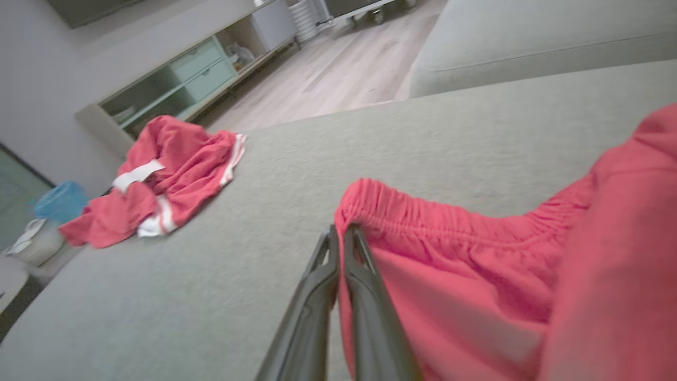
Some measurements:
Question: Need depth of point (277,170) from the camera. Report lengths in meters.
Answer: 0.284 m, roughly.

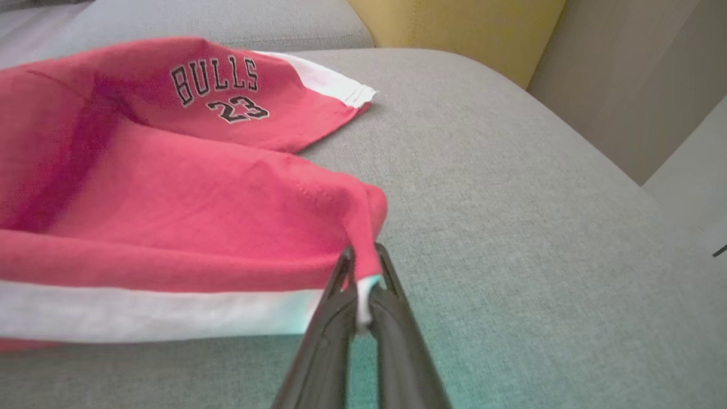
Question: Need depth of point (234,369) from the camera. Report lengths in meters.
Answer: 0.121 m, roughly.

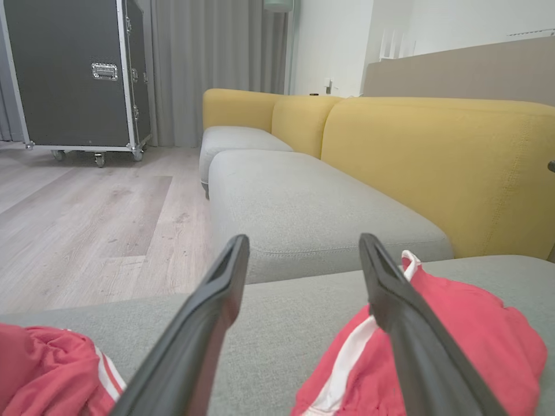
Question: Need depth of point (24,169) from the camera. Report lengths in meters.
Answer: 2.082 m, roughly.

